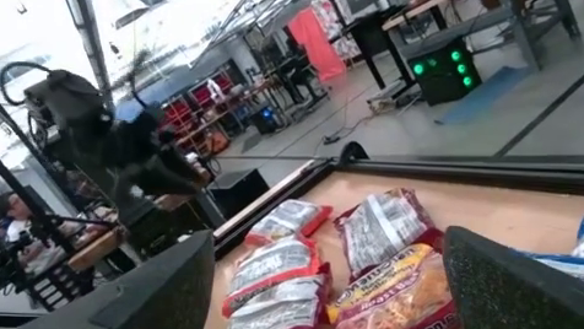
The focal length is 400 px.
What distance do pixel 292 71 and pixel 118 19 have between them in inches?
79.15

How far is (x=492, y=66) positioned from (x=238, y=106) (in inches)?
107.40

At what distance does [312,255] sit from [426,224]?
170mm

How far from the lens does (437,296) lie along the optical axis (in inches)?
12.00

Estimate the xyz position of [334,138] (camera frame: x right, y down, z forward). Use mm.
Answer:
(394, -242, 3726)

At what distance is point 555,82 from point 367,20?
5.838 ft

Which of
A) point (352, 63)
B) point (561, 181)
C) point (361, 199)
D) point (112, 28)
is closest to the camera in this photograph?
point (561, 181)

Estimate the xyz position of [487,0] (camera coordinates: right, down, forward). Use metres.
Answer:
(1.596, -1.332, 3.279)

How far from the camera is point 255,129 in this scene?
5.10 metres

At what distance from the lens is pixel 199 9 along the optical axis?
14.841ft

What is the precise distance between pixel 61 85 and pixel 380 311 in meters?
0.46

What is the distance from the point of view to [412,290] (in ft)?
1.06

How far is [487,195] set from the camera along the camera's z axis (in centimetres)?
44.8

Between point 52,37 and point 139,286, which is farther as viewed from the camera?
point 52,37

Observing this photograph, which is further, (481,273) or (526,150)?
(526,150)

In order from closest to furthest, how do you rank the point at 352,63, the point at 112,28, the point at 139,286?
1. the point at 139,286
2. the point at 112,28
3. the point at 352,63

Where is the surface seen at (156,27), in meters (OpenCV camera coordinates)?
(-1.497, -1.506, 4.433)

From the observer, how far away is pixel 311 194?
804 millimetres

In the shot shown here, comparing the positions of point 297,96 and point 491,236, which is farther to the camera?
point 297,96

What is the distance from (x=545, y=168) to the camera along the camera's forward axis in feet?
1.35

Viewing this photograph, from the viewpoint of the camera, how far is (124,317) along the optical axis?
61 millimetres

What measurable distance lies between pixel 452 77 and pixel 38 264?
3.23 m

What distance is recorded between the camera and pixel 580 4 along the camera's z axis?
150.75 inches
